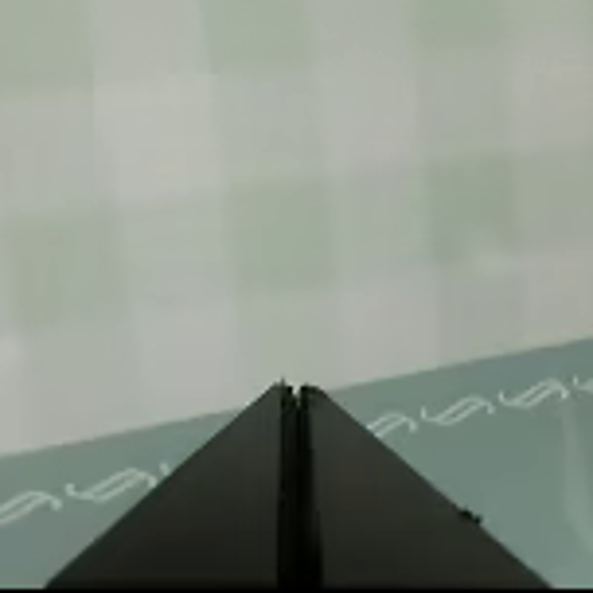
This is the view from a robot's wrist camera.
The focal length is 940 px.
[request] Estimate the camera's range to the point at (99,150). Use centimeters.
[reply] 32.6cm
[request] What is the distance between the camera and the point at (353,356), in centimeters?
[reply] 36.5cm
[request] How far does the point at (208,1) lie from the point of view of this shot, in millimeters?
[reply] 328mm
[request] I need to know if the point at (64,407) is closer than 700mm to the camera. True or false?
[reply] true
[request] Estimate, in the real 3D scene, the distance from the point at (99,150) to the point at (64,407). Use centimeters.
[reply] 9.2cm
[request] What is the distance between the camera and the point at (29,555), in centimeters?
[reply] 34.0cm
